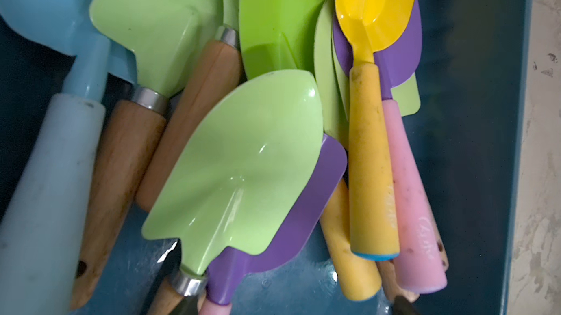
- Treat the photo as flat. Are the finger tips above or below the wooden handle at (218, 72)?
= below
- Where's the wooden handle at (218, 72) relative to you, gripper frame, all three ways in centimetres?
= left 3.8, up 5.4 and forward 6.3
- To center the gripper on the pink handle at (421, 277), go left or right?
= right
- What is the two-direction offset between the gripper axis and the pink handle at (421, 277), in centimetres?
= right 6.3 and down 3.8
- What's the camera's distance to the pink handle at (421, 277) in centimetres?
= 14.1
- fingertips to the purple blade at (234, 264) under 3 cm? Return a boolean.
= false
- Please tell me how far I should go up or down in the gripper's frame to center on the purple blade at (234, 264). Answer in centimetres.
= down 4.2
